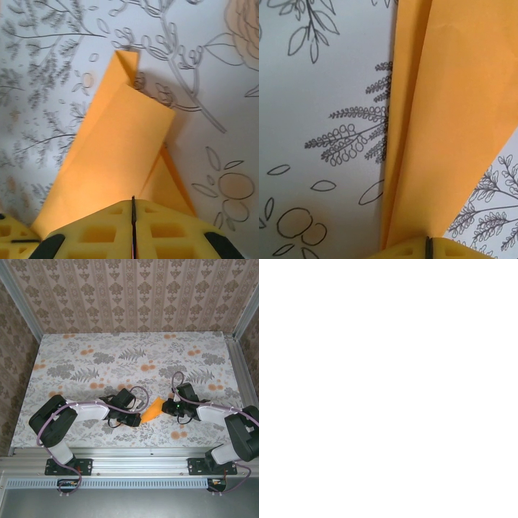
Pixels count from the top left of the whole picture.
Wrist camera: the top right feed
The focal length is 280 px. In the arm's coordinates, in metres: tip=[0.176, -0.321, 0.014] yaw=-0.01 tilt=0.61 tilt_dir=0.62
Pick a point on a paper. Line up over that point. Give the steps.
Paper: pixel (471, 84)
Where the gripper would land: (424, 248)
Offset right in the picture ≈ 0.017 m
Offset up in the picture ≈ 0.055 m
Picture right, in the arm's axes = (cos(yaw), sin(yaw)) = (cos(-0.01), sin(-0.01)) = (1.000, -0.010)
Picture up, in the arm's axes = (-sin(yaw), cos(yaw)) = (0.010, 1.000)
Move = offset right · picture right + offset up · picture up = 0.017 · (1.000, -0.010) + 0.055 · (0.010, 1.000) = (0.018, 0.055) m
Target = tip + move = (0.176, -0.321) + (0.018, 0.055) = (0.194, -0.266) m
Length of the move = √(0.018² + 0.055²) = 0.058 m
Lined up to begin with (within 0.02 m)? 0.058 ≥ 0.02, so no
